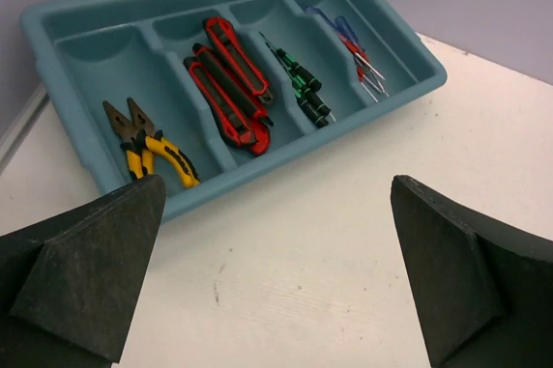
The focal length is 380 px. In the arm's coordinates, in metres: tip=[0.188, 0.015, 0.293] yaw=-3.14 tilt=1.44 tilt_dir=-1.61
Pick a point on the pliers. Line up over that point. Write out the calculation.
Pliers: at (141, 141)
Going straight down, the gripper lands at: (200, 301)
Gap right in the picture ≈ -0.091 m
Gap up in the picture ≈ 0.162 m
Picture right, in the arm's axes = (cos(yaw), sin(yaw)) = (cos(-3.14), sin(-3.14)) = (-1.000, -0.002)
Picture up, in the arm's axes = (-sin(yaw), cos(yaw)) = (0.002, -1.000)
Move = gap right · picture right + gap up · picture up = -0.091 · (-1.000, -0.002) + 0.162 · (0.002, -1.000) = (0.091, -0.162) m
Target = tip + move = (0.188, 0.015) + (0.091, -0.162) = (0.279, -0.147) m
Distance to move = √(0.091² + (-0.162)²) = 0.186 m
Lined up before moving (within 0.02 m)? 0.186 ≥ 0.02, so no
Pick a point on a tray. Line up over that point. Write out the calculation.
Tray: at (111, 46)
Going straight down, the gripper lands at: (200, 301)
Gap right in the picture ≈ -0.156 m
Gap up in the picture ≈ 0.296 m
Picture right, in the arm's axes = (cos(yaw), sin(yaw)) = (cos(-3.14), sin(-3.14)) = (-1.000, -0.002)
Picture up, in the arm's axes = (-sin(yaw), cos(yaw)) = (0.002, -1.000)
Move = gap right · picture right + gap up · picture up = -0.156 · (-1.000, -0.002) + 0.296 · (0.002, -1.000) = (0.157, -0.296) m
Target = tip + move = (0.188, 0.015) + (0.157, -0.296) = (0.345, -0.281) m
Distance to move = √(0.157² + (-0.296)²) = 0.335 m
Lined up before moving (within 0.02 m)? 0.335 ≥ 0.02, so no
